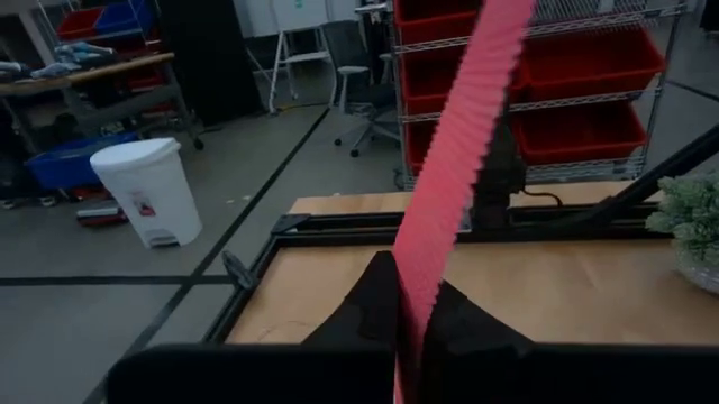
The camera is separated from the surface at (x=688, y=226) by 15.2 in.
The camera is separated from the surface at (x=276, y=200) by 100.5 in.
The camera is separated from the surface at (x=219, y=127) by 176.9 in.
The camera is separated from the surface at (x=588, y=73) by 65.6 in.
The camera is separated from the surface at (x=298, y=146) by 137.3 in.
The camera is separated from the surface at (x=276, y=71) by 181.2 in.
